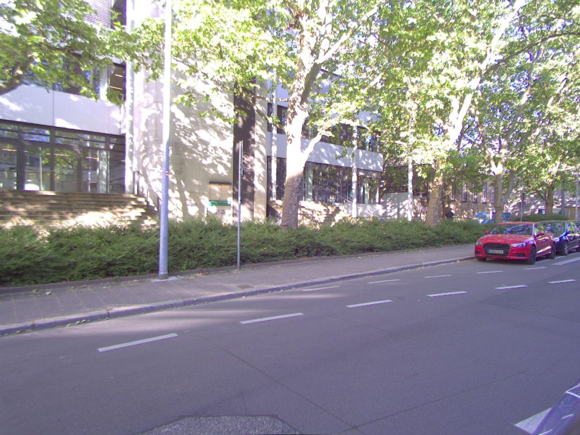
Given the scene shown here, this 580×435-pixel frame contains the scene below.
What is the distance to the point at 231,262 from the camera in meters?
9.39

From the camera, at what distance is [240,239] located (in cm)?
1018

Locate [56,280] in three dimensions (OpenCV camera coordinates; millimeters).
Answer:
(-4564, 1180, 7008)

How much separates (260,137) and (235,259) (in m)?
11.4

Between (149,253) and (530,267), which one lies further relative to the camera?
(530,267)

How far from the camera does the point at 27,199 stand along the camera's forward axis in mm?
13116

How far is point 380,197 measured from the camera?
42662 millimetres

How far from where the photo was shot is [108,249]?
777cm

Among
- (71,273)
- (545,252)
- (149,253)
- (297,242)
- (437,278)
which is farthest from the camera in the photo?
(545,252)

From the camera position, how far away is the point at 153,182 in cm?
1647

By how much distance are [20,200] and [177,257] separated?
8272mm

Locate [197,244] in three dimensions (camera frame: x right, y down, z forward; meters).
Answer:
(-2.36, 0.66, 9.18)

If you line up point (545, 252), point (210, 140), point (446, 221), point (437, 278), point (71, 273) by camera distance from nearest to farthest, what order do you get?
point (71, 273) → point (437, 278) → point (545, 252) → point (210, 140) → point (446, 221)

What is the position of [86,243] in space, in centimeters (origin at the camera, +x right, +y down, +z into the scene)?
(-443, 54, 782)

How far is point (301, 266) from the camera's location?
9.96 m

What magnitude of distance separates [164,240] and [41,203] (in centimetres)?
822

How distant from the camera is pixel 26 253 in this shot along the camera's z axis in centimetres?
682

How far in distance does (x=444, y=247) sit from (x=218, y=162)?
1128cm

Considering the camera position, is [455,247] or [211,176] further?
[211,176]

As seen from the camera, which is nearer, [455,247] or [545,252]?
[545,252]

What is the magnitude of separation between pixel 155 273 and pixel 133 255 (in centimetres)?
62

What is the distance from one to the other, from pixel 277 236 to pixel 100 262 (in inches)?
194

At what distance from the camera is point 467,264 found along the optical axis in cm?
1180
